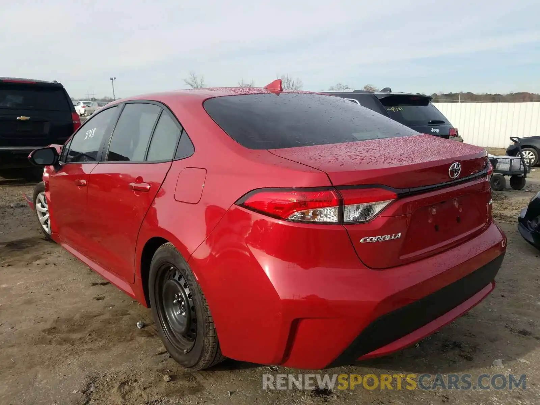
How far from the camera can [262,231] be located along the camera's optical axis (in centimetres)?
177

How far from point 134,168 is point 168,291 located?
81 cm

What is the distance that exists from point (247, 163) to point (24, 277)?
9.80ft

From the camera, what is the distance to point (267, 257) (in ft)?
5.77

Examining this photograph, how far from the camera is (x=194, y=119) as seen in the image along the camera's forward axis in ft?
7.80

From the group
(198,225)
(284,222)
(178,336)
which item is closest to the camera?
(284,222)

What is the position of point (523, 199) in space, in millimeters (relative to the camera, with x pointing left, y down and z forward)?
(-4268, -43, 7066)

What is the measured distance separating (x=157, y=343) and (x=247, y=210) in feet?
4.65

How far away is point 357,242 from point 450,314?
79cm

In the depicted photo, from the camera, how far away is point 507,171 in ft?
24.2

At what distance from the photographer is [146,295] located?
8.84 feet

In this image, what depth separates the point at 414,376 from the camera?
2359 mm

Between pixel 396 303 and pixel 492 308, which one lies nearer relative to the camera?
pixel 396 303

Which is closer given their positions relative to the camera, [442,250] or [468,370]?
[442,250]

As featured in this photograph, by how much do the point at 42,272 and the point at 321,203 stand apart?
3.33m

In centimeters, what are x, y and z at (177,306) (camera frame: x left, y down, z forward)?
(55, 62, 247)

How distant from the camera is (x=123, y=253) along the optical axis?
279 cm

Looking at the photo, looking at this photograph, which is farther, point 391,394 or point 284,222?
point 391,394

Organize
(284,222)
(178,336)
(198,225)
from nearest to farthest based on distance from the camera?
(284,222)
(198,225)
(178,336)

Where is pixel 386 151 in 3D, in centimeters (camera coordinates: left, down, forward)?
(-58, -26, 209)

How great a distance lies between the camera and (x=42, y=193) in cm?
462

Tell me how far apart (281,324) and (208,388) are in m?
0.79

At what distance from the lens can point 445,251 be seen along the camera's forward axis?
2045mm
